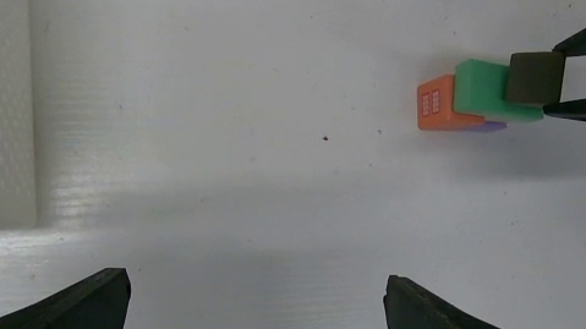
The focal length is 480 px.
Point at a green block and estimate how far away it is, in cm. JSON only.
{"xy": [481, 80], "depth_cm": 28.1}
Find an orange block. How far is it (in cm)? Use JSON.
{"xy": [437, 115], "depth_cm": 30.2}
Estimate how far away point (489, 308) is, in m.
0.340
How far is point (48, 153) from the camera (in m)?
0.249
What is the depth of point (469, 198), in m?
0.333
